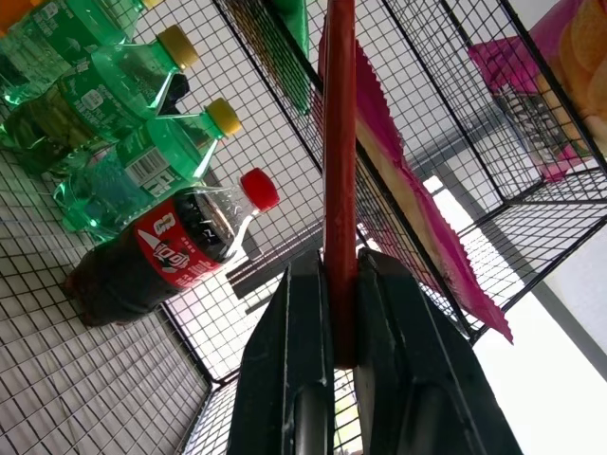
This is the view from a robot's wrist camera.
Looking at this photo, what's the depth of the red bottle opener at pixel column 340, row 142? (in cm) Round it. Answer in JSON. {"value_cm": 8}
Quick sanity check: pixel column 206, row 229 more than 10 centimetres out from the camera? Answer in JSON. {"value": true}
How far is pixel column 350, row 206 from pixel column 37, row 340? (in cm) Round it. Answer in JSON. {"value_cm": 22}
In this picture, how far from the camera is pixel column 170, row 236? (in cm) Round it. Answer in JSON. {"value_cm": 23}
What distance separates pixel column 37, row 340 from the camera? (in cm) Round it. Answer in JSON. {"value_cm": 21}
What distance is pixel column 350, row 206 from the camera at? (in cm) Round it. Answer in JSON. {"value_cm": 8}
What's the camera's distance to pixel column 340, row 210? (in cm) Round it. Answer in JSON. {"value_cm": 8}
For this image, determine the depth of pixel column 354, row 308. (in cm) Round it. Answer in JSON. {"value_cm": 8}
